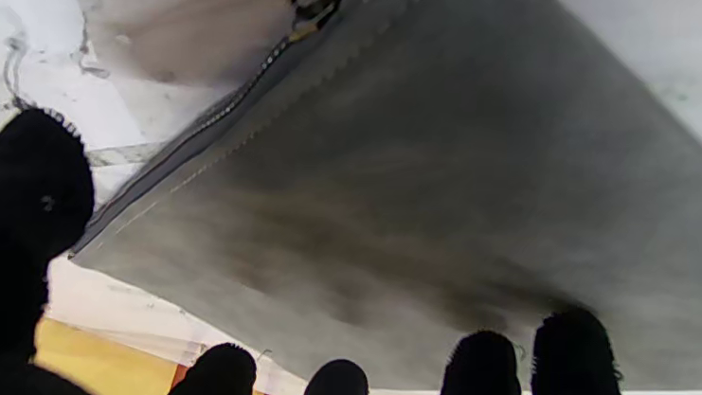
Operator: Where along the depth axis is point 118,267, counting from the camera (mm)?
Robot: 236 mm
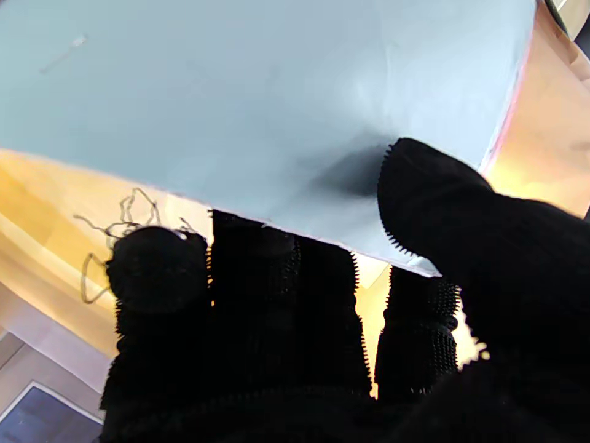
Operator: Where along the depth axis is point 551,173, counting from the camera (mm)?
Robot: 791 mm
